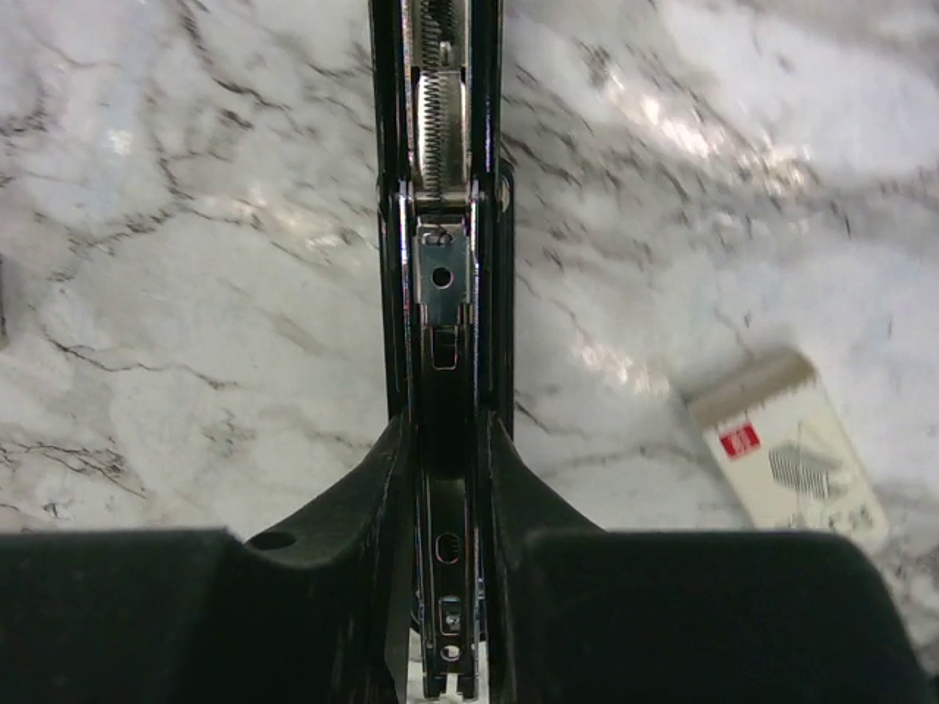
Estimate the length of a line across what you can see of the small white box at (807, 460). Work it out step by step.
Actual size ~ 3.0 cm
Edges: (738, 495), (848, 440)
Apparent size = sqrt((848 - 738)**2 + (495 - 440)**2) = 123 px
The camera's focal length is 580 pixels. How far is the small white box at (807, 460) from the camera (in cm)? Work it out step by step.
Distance = focal length * actual size / apparent size = 580 * 3.0 / 123 = 14.1 cm
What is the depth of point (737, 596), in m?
0.032
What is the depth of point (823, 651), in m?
0.030
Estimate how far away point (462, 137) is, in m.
0.111
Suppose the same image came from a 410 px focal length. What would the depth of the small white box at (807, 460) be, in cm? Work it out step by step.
Distance = focal length * actual size / apparent size = 410 * 3.0 / 123 = 10.0 cm
